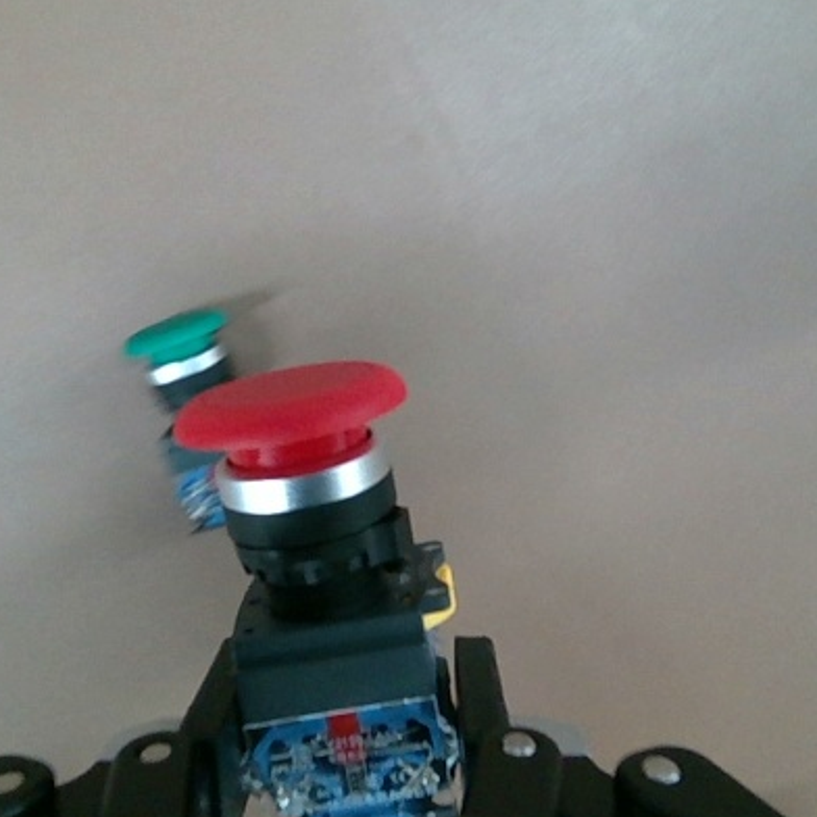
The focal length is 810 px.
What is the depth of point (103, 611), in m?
0.344
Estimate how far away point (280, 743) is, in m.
0.133
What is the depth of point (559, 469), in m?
0.328
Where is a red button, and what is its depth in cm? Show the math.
Position in the image: (294, 422)
Edge pixels: (179, 442), (403, 401)
Apparent size = sqrt((403 - 179)^2 + (442 - 401)^2) = 228 px
Physical size: about 3.8 cm
Distance = focal length * physical size / apparent size = 810 * 3.8 / 228 = 13.5 cm
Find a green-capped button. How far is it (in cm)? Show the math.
Position in the image: (180, 338)
Edge pixels: (132, 356), (226, 319)
Apparent size = sqrt((226 - 132)^2 + (356 - 319)^2) = 101 px
Physical size: about 3.6 cm
Distance = focal length * physical size / apparent size = 810 * 3.6 / 101 = 28.9 cm
